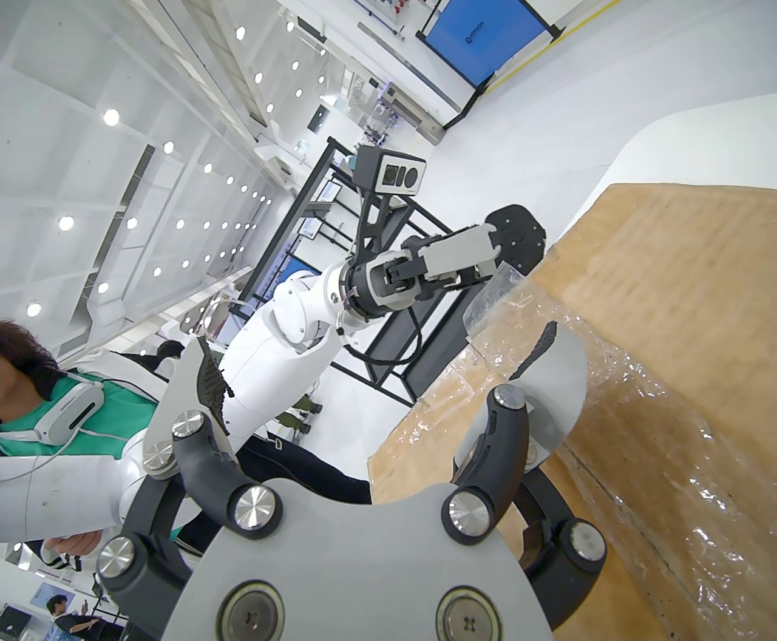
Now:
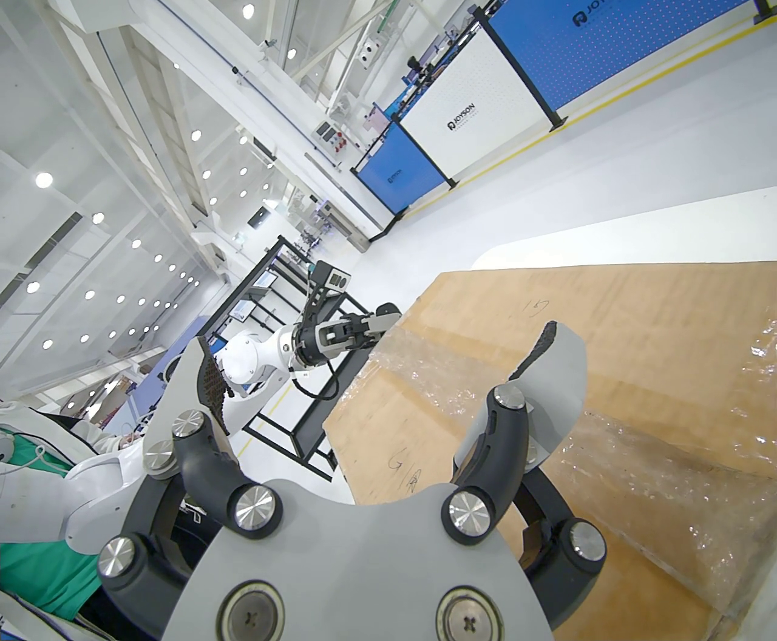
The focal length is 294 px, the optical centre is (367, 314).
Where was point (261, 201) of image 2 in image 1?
[318, 99]
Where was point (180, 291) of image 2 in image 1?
[256, 211]
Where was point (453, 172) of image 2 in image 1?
[556, 15]
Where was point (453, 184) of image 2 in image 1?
[556, 34]
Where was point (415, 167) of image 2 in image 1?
[503, 16]
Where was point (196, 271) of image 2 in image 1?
[267, 188]
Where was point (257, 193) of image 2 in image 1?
[313, 90]
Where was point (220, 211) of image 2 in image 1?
[278, 119]
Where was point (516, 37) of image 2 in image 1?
out of view
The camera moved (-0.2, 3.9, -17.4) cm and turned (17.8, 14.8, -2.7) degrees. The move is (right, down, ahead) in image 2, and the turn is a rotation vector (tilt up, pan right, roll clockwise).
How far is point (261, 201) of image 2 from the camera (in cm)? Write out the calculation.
Same point in image 1: (318, 99)
Lens distortion: too large to triangulate
Estimated depth ≈ 537.1 cm
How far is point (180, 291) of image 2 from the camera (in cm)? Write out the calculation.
Same point in image 1: (256, 211)
Lens distortion: small
Corrected for the turn = (256, 211) rotated by (-17.8, -14.8, 2.7) degrees = (172, 292)
Disparity in x = 172 − 180 = -8 px, too small to triangulate
Estimated depth ≈ 553.0 cm
